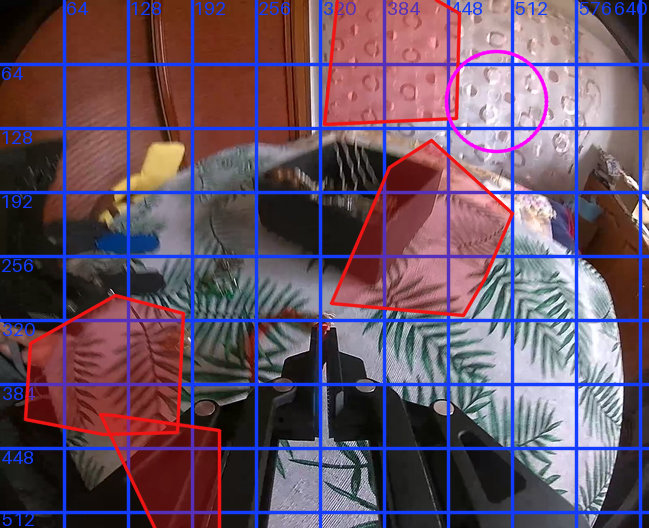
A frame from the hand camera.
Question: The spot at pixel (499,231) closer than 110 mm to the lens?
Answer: no

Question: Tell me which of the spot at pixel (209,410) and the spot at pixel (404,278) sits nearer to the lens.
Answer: spot at pixel (209,410)

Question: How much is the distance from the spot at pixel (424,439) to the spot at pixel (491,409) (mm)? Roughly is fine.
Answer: 95

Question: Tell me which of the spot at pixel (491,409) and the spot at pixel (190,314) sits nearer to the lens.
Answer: spot at pixel (491,409)

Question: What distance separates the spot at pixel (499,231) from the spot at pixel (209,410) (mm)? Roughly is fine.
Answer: 304

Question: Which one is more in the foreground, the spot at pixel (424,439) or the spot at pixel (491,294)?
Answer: spot at pixel (424,439)

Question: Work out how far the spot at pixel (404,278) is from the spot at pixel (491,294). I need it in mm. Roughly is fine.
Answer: 79

